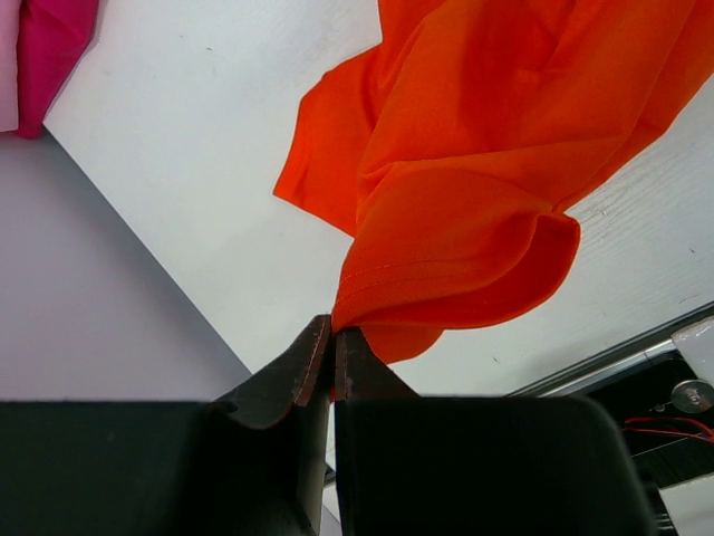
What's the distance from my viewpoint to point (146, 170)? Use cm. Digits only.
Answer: 42.0
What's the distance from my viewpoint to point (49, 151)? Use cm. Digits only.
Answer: 45.5
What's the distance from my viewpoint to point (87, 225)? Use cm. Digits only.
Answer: 44.9
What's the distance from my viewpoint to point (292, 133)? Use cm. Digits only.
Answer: 36.4
